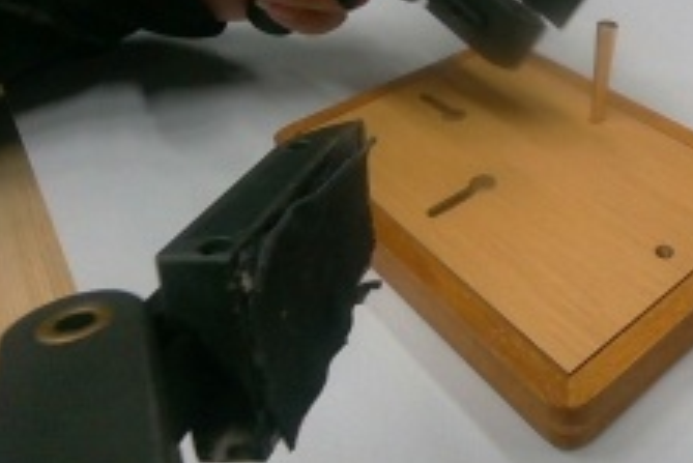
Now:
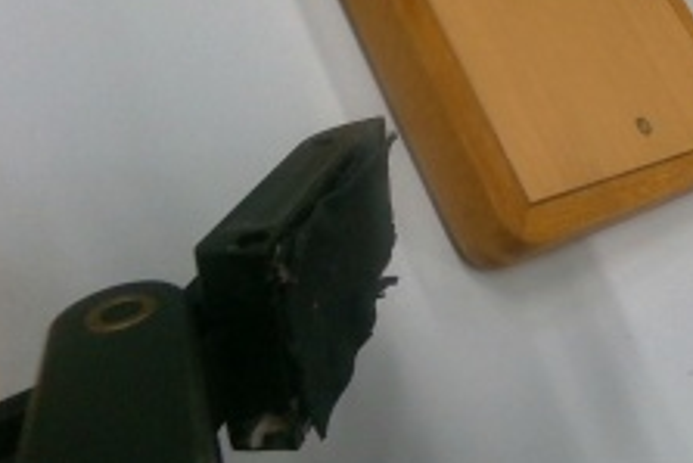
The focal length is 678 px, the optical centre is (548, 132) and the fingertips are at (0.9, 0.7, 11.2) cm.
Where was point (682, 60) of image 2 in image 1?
[688, 174]
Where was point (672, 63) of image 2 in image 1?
[679, 182]
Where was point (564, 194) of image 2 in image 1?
[599, 350]
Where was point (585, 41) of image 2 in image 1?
[586, 213]
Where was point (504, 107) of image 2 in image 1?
[525, 306]
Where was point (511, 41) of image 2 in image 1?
[518, 251]
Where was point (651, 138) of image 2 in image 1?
[675, 258]
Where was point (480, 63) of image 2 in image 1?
[495, 283]
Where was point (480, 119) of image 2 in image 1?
[506, 329]
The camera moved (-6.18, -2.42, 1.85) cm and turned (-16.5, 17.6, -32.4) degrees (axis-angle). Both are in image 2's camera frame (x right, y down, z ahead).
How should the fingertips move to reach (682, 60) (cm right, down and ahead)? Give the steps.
In image 1: (688, 174)
Lens distortion: small
With the camera's turn undone = (688, 174) rotated by (16.5, -17.6, 32.4) degrees = (498, -3)
Disparity in x = 498 - 682 = -184 px
Pixels from centre = 498 - 548 = -50 px
Depth = (focal length * move right - pixels from centre * move ahead) / disparity = (678 * (-6.18) - (-50) * 1.85) / (-184) = (-4190.04 - (-92.5)) / (-184) = -4097.54 / (-184) = 22.3 cm
Right of the camera = (x - centre x) * depth / focal length = (682 - 548) * 22.3 / 678 = 4.4 cm
Down from the camera = (y - centre y) * depth / focal length = (60 - 132) * 22.3 / 678 = -2.4 cm
From the fingertips = (right, down, depth) - fingertips = (4.4, -2.4, 22.3) - (0.9, 0.7, 11.2) = (3.5, -3.1, 11.1) cm
Between the fingers? no
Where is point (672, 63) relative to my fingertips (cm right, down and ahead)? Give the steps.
In image 1: (679, 182)
Lens distortion: small
With the camera's turn undone = (679, 182) rotated by (16.5, -17.6, 32.4) degrees = (486, -1)
Disparity in x = 486 - 672 = -186 px
Pixels from centre = 486 - 548 = -62 px
Depth = (focal length * move right - pixels from centre * move ahead) / disparity = (678 * (-6.18) - (-62) * 1.85) / (-186) = (-4190.04 - (-114.7)) / (-186) = -4075.34 / (-186) = 21.9 cm
Right of the camera = (x - centre x) * depth / focal length = (672 - 548) * 21.9 / 678 = 4.0 cm
Down from the camera = (y - centre y) * depth / focal length = (63 - 132) * 21.9 / 678 = -2.2 cm
From the fingertips = (right, down, depth) - fingertips = (4.0, -2.2, 21.9) - (0.9, 0.7, 11.2) = (3.1, -2.9, 10.7) cm
Between the fingers? no
